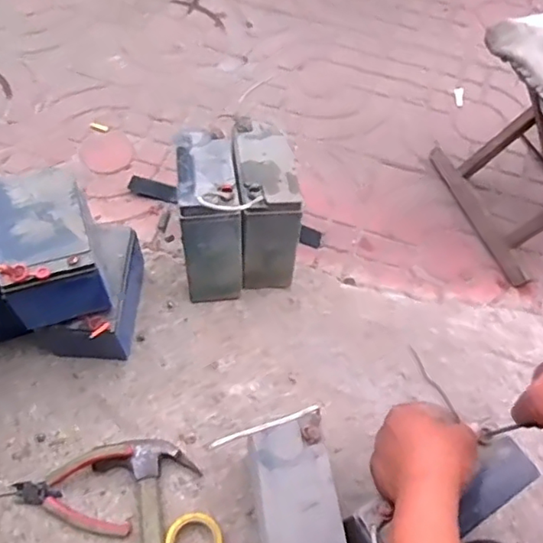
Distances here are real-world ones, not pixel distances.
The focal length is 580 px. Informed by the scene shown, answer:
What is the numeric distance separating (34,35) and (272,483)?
97.4 centimetres

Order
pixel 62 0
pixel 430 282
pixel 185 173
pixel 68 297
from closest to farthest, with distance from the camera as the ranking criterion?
pixel 68 297
pixel 185 173
pixel 430 282
pixel 62 0

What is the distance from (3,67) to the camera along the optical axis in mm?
1067

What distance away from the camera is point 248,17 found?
116.3 cm

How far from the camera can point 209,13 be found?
1.156 metres

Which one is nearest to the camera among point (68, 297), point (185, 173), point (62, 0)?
point (68, 297)

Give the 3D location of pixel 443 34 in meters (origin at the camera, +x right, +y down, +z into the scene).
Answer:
(0.339, -0.466, 1.153)

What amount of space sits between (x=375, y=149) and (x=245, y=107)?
0.778 feet

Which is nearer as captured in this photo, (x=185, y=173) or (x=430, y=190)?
(x=185, y=173)

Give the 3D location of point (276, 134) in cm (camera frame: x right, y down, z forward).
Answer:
(0.7, -18.6, 79.6)

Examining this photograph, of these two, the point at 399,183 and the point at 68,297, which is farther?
the point at 399,183

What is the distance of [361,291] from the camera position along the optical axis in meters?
0.854

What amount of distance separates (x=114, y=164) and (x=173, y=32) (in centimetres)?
32.7

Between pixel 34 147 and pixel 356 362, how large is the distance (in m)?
0.649

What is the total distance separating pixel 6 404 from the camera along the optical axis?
28.21 inches

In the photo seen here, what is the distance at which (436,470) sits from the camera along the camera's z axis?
0.457m

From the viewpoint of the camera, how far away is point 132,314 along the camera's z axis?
0.775m

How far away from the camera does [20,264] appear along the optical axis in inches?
23.10

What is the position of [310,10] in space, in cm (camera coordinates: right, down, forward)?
(7.8, -53.0, 119.2)

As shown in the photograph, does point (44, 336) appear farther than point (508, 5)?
No

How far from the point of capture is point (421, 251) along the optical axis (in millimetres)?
919

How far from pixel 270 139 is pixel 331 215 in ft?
0.663

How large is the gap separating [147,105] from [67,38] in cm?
22.9
